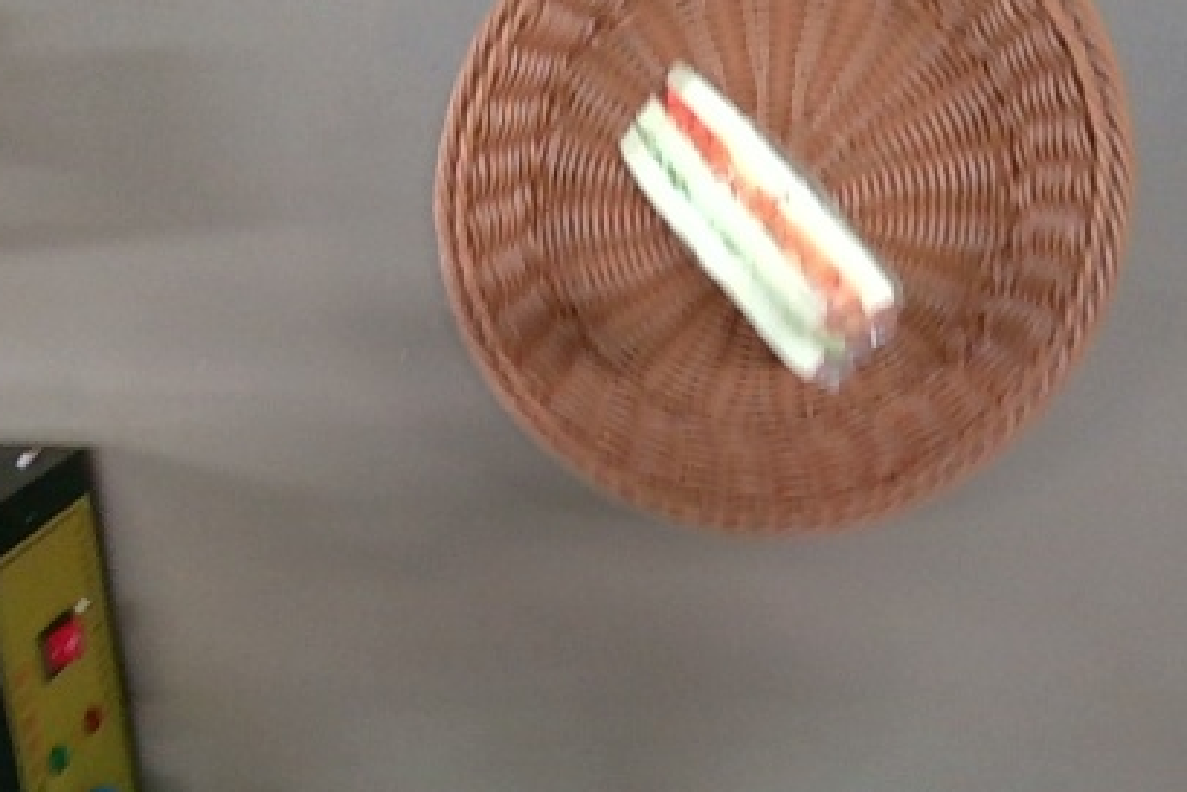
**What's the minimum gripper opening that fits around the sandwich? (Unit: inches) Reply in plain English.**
Maybe 2.1 inches.

